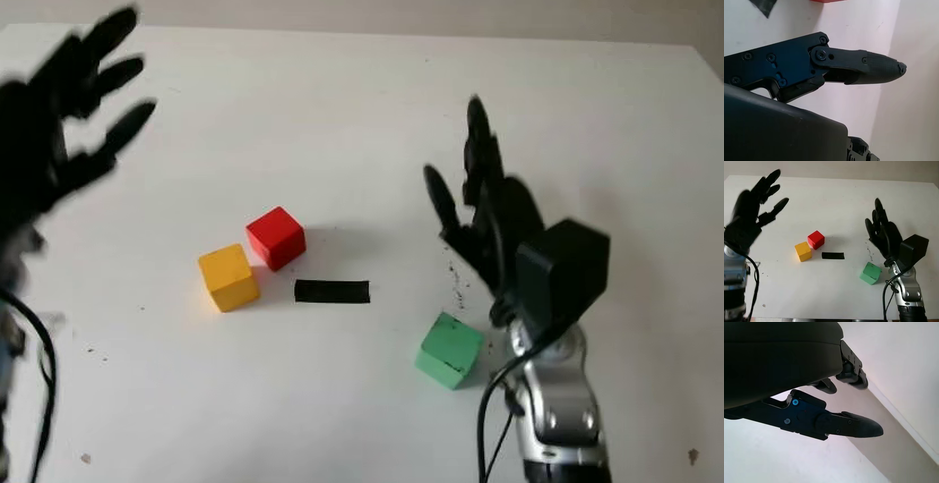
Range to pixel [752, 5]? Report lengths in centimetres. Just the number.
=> 17.9
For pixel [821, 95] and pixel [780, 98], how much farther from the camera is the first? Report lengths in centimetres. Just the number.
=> 22.4
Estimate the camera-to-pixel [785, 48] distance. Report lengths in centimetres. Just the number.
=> 8.6
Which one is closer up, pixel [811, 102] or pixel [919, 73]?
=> pixel [811, 102]
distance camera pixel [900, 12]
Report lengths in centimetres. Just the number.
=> 102.3
